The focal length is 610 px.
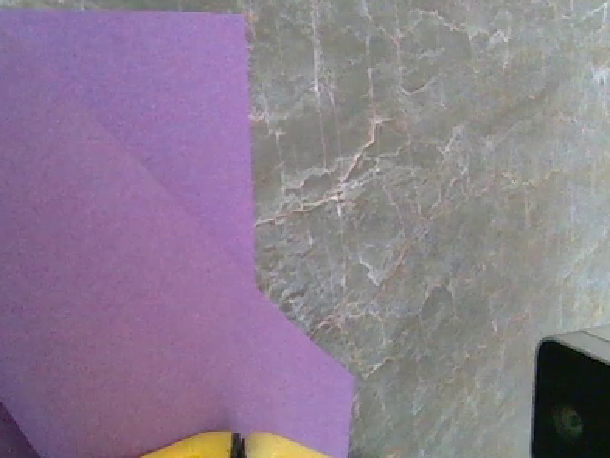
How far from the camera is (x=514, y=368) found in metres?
0.262

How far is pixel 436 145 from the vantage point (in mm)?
181

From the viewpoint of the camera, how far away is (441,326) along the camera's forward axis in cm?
19.9

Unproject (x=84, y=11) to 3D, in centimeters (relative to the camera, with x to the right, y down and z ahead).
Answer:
(-3.2, -3.1, 8.5)

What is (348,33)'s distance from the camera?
0.140m

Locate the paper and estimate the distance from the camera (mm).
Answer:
[59, 258], 75 mm

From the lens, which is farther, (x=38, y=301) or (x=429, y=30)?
(x=429, y=30)

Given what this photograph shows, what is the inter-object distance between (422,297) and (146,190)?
4.65 inches

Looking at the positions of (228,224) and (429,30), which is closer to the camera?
(228,224)

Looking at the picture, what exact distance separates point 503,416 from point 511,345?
0.031 m

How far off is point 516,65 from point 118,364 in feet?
0.621

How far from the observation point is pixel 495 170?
8.66 inches

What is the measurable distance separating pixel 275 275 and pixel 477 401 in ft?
0.450

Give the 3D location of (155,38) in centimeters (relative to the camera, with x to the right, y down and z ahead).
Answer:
(-2.3, -3.0, 9.4)

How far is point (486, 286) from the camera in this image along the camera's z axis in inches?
8.90

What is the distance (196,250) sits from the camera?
92mm

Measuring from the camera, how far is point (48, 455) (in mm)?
78
